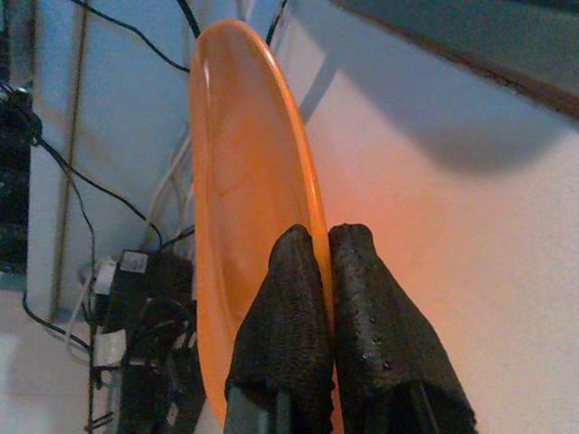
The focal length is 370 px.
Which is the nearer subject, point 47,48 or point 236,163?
point 236,163

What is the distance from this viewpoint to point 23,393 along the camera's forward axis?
561 mm

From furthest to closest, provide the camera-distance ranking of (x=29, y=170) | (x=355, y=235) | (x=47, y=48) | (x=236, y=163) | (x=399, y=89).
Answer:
(x=29, y=170) > (x=47, y=48) > (x=236, y=163) > (x=399, y=89) > (x=355, y=235)

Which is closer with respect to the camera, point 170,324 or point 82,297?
point 170,324

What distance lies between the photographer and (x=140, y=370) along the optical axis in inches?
15.04

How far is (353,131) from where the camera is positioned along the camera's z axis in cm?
19.0

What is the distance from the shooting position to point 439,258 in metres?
0.120

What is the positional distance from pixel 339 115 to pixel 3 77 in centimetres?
35.6

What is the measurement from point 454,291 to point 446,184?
3.6cm

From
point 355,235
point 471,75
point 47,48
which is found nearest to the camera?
point 355,235

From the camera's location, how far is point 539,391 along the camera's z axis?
8.4cm

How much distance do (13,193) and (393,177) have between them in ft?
1.889

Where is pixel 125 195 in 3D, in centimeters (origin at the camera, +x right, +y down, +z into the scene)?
(-23.5, -3.0, 51.5)

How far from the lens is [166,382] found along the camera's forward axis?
1.219 ft

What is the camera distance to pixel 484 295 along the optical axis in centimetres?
10.3

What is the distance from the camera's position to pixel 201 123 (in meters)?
0.229

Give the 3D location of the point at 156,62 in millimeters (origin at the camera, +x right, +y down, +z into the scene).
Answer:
(-151, -173, 407)

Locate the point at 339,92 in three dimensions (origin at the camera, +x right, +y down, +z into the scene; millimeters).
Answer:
(29, -74, 217)

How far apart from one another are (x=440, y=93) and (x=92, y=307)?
2.001ft

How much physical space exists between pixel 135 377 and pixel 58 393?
0.318m

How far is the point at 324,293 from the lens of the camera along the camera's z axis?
74 mm

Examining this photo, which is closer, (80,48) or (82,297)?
(80,48)
